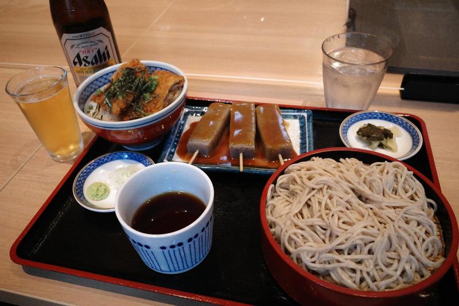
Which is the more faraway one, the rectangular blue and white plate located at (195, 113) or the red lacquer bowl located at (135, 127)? The farther one is the rectangular blue and white plate.
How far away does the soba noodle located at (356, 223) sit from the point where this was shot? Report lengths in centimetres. It's roughly 41.5 cm from the lens.
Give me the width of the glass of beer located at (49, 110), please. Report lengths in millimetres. Something like 57 mm.
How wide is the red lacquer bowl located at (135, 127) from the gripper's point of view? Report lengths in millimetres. Best guess: 119 mm.
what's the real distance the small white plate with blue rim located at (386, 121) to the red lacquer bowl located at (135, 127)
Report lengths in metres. About 0.299 m, straight-line.
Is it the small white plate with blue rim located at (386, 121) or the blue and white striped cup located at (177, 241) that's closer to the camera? The blue and white striped cup is in front.
